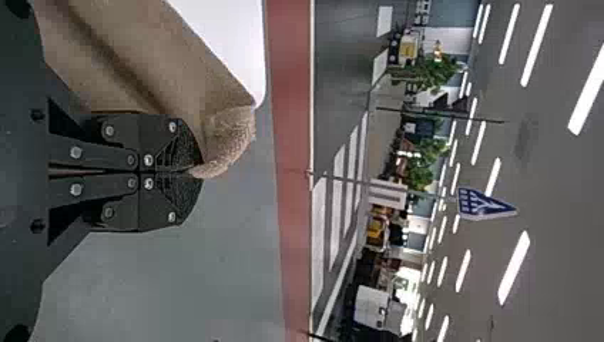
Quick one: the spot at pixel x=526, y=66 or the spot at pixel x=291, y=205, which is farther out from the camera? The spot at pixel x=526, y=66.
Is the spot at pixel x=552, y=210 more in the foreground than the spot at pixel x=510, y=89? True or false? True.
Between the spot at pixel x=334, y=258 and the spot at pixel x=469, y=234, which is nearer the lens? The spot at pixel x=334, y=258.
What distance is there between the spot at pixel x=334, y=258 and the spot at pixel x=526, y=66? Roughly 4.86 meters.
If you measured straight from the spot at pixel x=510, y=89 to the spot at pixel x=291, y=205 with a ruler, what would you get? Roughly 5.61 meters.
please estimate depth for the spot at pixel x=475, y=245 Roughly 6.90 meters.
